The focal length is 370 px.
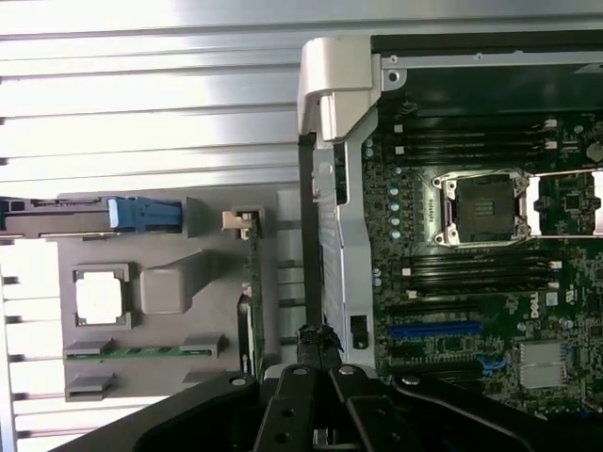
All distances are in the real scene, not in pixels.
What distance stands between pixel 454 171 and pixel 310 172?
14.0 centimetres

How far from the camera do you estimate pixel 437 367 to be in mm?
369

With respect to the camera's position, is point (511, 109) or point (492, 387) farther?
point (492, 387)

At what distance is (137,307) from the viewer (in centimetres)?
36.9

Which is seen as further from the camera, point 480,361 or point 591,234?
point 480,361

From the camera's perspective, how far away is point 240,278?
14.74 inches

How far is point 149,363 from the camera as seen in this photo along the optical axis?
0.373 meters

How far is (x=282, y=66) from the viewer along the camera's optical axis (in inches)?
14.61

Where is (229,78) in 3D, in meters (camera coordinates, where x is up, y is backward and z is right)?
(0.153, -0.371, -0.072)

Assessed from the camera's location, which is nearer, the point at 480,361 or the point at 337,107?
the point at 337,107

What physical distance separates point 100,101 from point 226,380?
368 millimetres

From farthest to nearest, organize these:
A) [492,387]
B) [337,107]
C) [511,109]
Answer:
[492,387] → [511,109] → [337,107]

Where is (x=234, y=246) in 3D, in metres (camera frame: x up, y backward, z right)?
(-0.016, -0.373, -0.067)

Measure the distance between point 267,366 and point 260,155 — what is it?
0.697 ft

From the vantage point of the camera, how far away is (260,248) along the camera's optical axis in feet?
1.223

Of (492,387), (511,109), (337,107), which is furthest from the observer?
(492,387)

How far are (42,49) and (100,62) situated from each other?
5.9 cm

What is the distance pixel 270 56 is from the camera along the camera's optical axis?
0.370 metres

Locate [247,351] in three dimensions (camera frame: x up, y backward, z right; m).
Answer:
(-0.099, -0.301, -0.043)

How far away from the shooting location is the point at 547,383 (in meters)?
0.367

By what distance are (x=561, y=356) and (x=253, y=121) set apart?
38.7 cm

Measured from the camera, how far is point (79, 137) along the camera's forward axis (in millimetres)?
371

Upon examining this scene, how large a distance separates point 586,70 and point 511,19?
16.0cm
